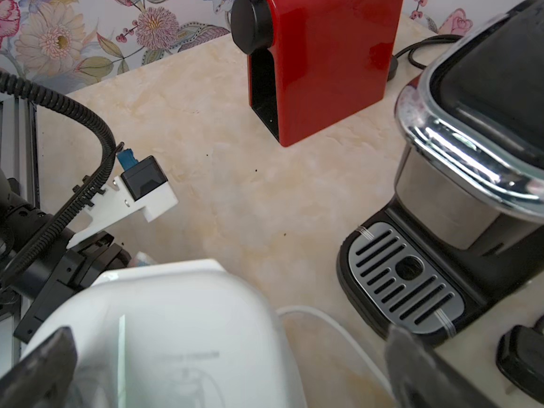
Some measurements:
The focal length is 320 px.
Is the plug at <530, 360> close enough for the gripper's fingertips, given they can travel 600 mm at most? (Y/N)
Y
In this image, should the gripper shift left or right to narrow the gap between itself and the red coffee machine at <317, 5>?
Right
Up or down in the image: which way must the plug move to reach the red coffee machine at <317, 5>?
Up
If the gripper moves 100 mm straight forward, do its fingertips overshoot the position level with the red coffee machine at <317, 5>? (Y/N)
N
